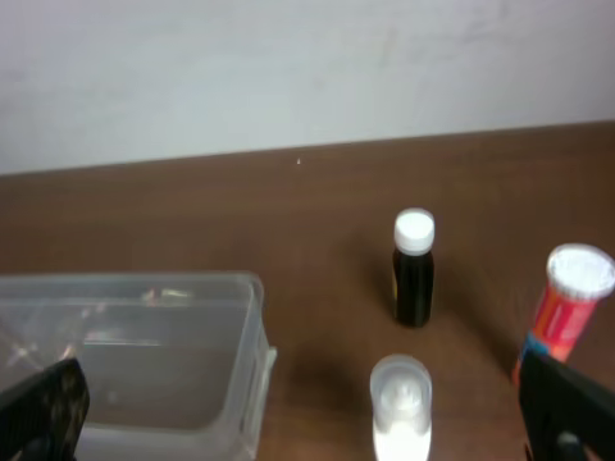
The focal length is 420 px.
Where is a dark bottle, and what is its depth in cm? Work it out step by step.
Pixel: (413, 263)
Opposite edges: (393, 267), (433, 267)
Size in the image = 433 − 393 = 40 px
True size ≈ 3.2 cm
Depth = focal length × true size / size in the image = 420 × 3.2 / 40 = 33.6 cm
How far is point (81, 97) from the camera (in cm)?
65.2
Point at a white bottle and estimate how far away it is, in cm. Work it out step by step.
Pixel: (399, 382)
Opposite edges: (373, 407), (429, 407)
Size in the image = 429 − 373 = 56 px
True size ≈ 2.7 cm
Depth = focal length × true size / size in the image = 420 × 2.7 / 56 = 20.2 cm
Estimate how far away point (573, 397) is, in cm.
7.6
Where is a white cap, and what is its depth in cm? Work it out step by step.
Pixel: (415, 222)
Opposite edges: (414, 209), (414, 255)
Size in the image = 255 − 209 = 46 px
True size ≈ 3.7 cm
Depth = focal length × true size / size in the image = 420 × 3.7 / 46 = 33.8 cm
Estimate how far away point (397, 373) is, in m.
0.207
